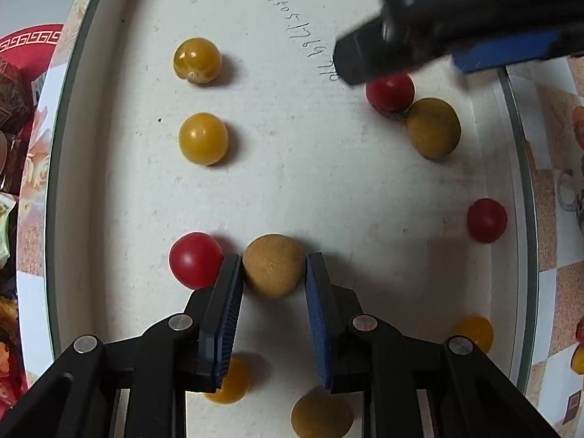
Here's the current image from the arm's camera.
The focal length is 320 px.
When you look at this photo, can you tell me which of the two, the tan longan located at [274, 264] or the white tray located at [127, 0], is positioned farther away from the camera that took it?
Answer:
That's the white tray.
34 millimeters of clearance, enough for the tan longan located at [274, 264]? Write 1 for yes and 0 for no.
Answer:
1
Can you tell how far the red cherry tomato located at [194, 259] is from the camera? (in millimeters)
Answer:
I'd say 113 millimeters.
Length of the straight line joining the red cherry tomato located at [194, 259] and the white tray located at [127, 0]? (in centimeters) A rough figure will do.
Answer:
Roughly 16 centimeters.
